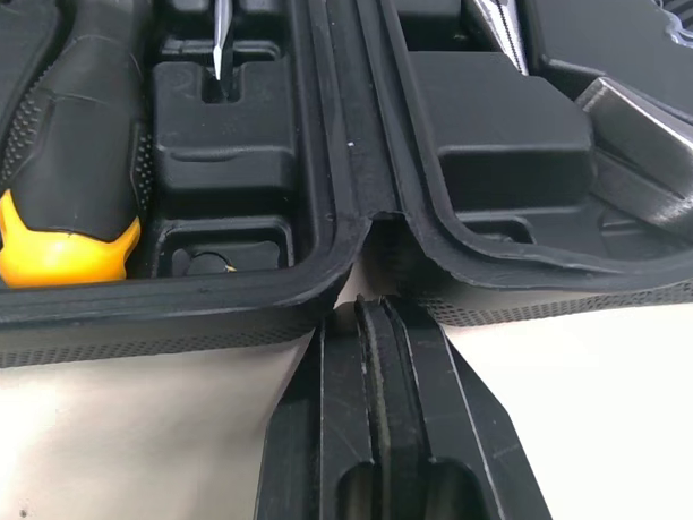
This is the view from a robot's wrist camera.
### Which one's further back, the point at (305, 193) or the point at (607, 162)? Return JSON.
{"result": "point at (607, 162)"}

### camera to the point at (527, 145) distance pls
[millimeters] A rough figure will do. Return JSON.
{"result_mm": 94}

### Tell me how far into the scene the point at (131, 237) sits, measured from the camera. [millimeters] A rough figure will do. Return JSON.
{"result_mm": 80}

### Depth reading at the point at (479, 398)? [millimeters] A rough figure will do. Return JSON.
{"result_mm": 64}

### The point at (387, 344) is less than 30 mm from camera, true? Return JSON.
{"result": false}

